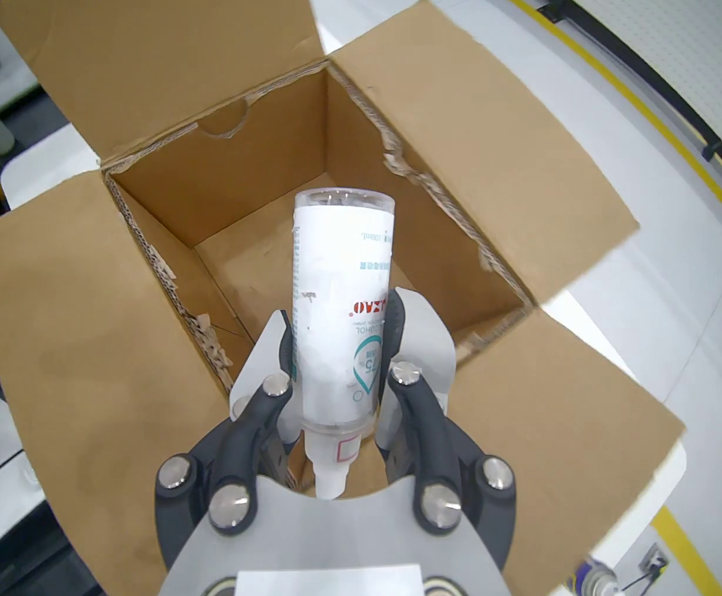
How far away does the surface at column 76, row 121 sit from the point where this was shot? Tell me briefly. About 189 mm.
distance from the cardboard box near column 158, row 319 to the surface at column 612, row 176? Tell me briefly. About 1881 mm, straight-line.
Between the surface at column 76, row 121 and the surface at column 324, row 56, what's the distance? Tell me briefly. Roughly 217 mm.
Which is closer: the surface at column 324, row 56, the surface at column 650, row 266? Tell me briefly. The surface at column 324, row 56 is closest.
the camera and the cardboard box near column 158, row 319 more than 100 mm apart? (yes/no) Yes
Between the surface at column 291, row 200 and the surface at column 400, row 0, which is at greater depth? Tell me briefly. The surface at column 400, row 0.
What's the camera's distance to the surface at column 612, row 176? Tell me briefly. The camera is 1342 mm from the surface at column 612, row 176.
